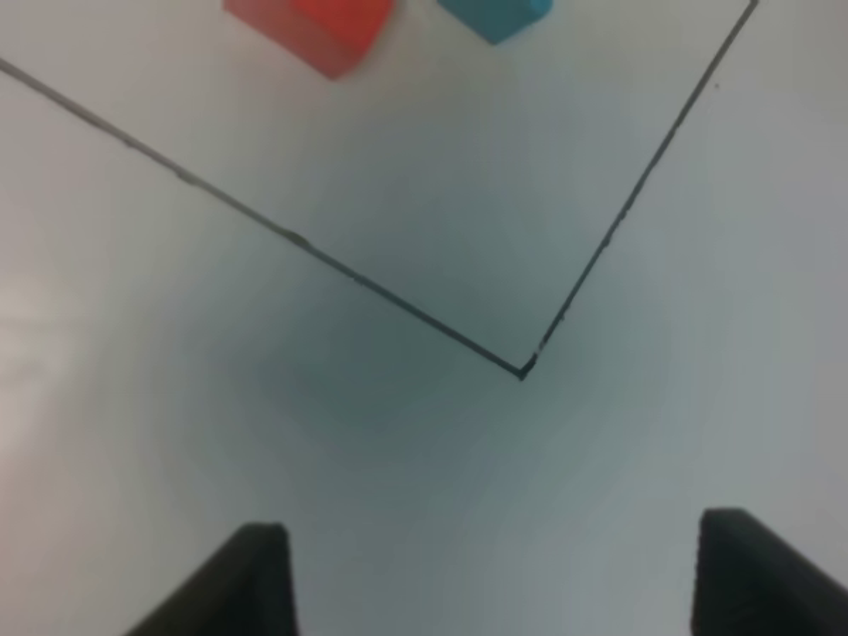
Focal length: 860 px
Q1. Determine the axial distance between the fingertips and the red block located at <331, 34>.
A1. ~15.4 centimetres.

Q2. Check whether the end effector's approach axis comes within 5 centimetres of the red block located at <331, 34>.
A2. No.

